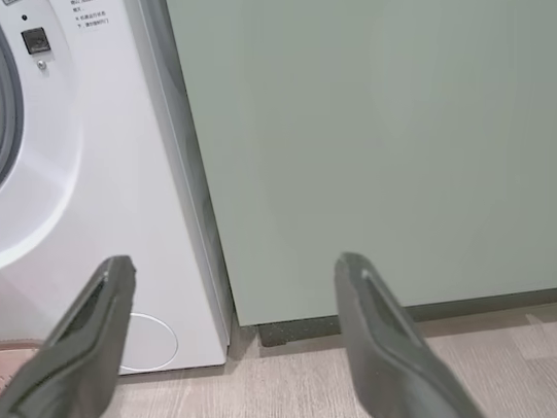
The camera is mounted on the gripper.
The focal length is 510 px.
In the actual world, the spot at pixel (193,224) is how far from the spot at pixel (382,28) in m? I get 0.30 meters.
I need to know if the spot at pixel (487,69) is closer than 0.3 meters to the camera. nope
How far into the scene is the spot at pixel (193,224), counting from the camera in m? It's about 0.60 meters away.
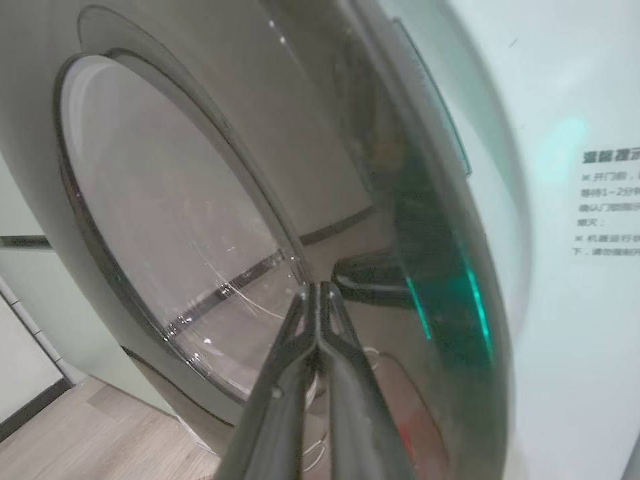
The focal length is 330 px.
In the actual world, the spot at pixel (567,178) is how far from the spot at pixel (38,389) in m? I get 1.33 meters.
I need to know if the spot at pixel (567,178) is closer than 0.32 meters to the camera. yep
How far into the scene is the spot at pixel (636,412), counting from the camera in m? It's about 0.18 meters away.
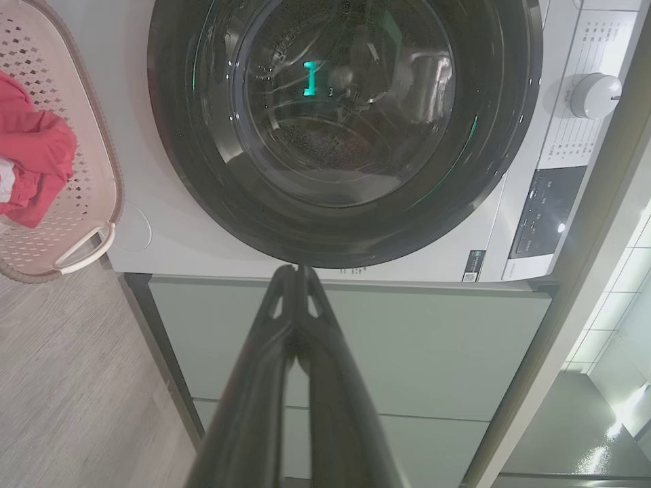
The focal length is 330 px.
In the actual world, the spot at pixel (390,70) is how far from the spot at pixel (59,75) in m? I get 0.45 meters.
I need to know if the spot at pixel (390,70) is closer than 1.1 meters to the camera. yep
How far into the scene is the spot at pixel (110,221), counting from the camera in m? It's about 0.48 meters away.
